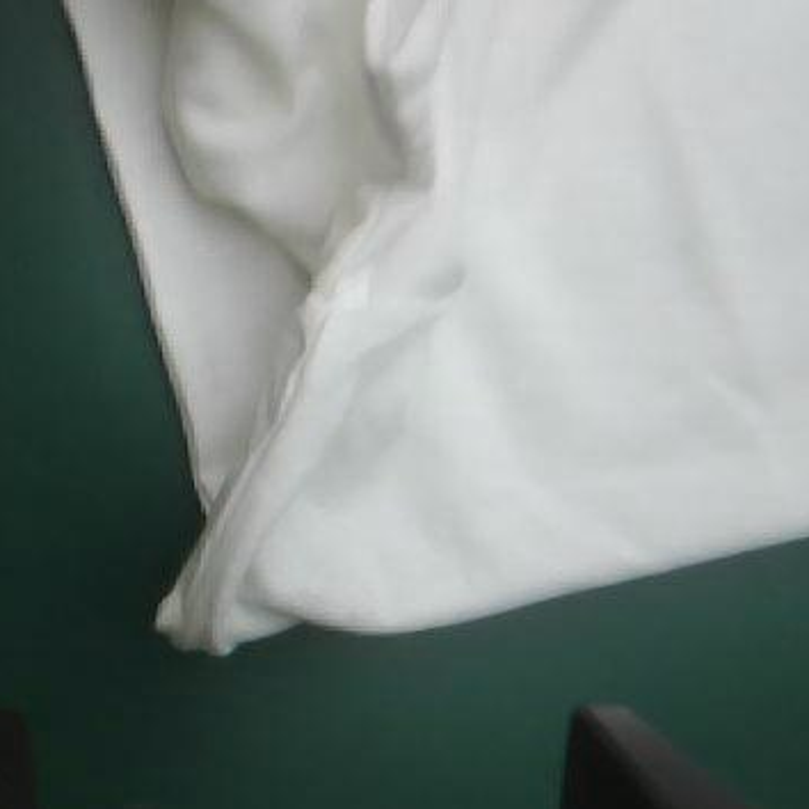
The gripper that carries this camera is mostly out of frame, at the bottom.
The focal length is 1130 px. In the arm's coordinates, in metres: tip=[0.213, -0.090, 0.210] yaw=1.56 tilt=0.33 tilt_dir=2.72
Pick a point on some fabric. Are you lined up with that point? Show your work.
Fabric: at (663, 286)
Going straight down, the gripper lands at: (237, 627)
Gap right in the picture: about 0.104 m
Gap up in the picture: about 0.067 m
Picture right, in the arm's axes = (cos(yaw), sin(yaw)) = (cos(1.56), sin(1.56)) = (0.011, 1.000)
Picture up, in the arm's axes = (-sin(yaw), cos(yaw)) = (-1.000, 0.011)
Move = gap right * picture right + gap up * picture up = 0.104 * (0.011, 1.000) + 0.067 * (-1.000, 0.011) = (-0.066, 0.105) m
Target = tip + move = (0.213, -0.090) + (-0.066, 0.105) = (0.147, 0.015) m
Distance to move = sqrt((-0.066)^2 + 0.105^2) = 0.124 m
Lined up (within 0.02 m)? 0.124 >= 0.02, so no
